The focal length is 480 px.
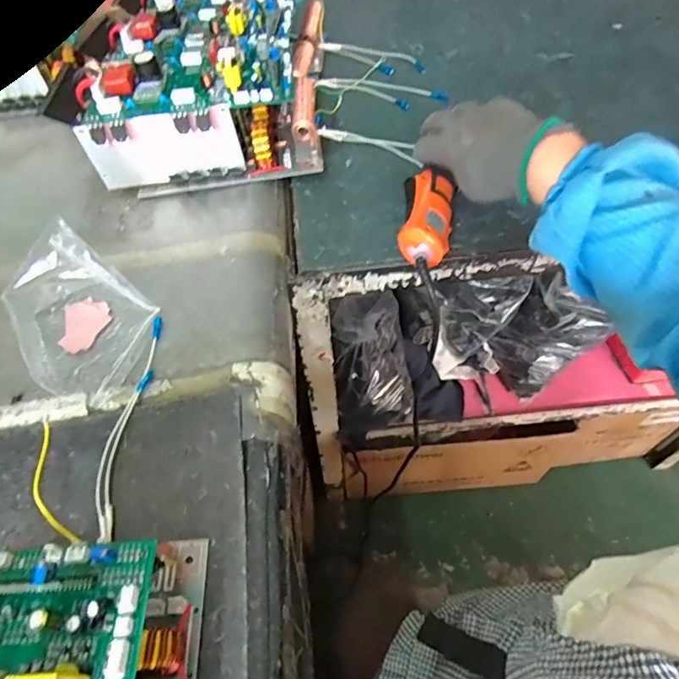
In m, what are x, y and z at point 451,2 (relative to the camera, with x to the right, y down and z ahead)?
(0.215, -0.647, 0.920)

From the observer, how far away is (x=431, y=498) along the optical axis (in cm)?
107.1

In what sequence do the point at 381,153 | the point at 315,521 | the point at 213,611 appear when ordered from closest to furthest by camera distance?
the point at 213,611
the point at 381,153
the point at 315,521

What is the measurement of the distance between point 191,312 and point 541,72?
2.097 ft

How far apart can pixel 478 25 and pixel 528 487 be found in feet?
3.13

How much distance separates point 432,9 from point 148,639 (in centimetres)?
105.3

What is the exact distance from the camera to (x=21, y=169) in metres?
0.66

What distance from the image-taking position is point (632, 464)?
1.12m

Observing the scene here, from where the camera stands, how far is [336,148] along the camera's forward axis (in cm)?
61.9

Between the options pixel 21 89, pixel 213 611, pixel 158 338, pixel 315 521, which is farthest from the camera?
pixel 315 521

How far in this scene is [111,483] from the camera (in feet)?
1.23

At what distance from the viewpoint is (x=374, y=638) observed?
97.7cm

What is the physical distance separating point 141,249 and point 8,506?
28.3 cm

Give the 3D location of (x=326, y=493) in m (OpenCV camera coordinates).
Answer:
(-0.030, 0.334, 1.041)

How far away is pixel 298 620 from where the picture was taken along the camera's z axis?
13.47 inches

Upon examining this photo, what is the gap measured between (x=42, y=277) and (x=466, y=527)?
941mm

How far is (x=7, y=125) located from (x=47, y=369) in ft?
1.78

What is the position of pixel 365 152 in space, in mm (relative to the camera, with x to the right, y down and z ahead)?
(33, -241, 615)

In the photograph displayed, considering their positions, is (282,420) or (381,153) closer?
(282,420)

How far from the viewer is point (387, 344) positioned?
72.8cm

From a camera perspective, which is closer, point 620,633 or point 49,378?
point 620,633

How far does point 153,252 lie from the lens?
523mm

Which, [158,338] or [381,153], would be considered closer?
[158,338]
